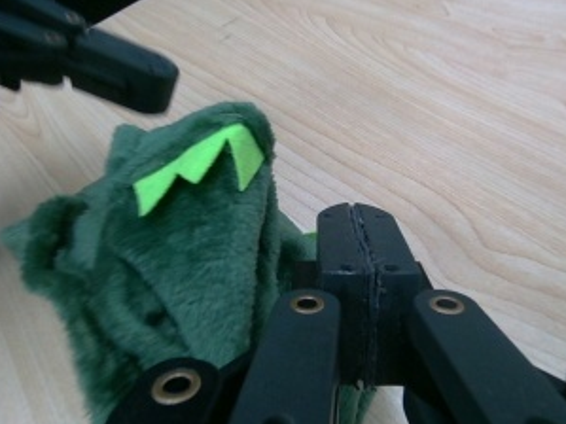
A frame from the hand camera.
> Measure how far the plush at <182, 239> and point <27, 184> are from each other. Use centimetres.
~26.3 centimetres
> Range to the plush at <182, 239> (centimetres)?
~10.3 centimetres
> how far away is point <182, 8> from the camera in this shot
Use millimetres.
~427 millimetres
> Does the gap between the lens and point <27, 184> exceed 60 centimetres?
no
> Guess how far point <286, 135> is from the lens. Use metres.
~0.267 metres
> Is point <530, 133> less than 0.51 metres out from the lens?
yes
